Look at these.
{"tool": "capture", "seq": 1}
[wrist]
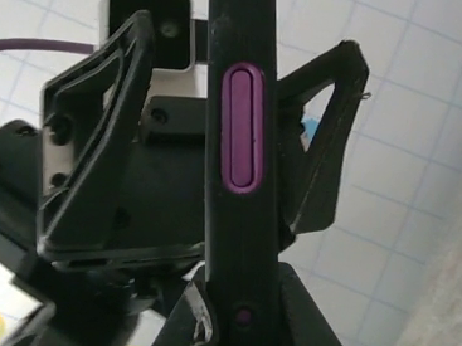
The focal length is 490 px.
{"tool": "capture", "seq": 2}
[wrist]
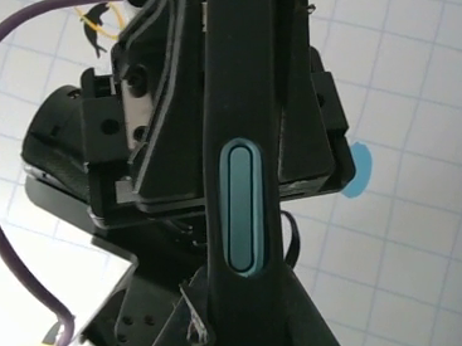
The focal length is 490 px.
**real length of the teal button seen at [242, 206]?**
Around 1.9 cm, longest side.

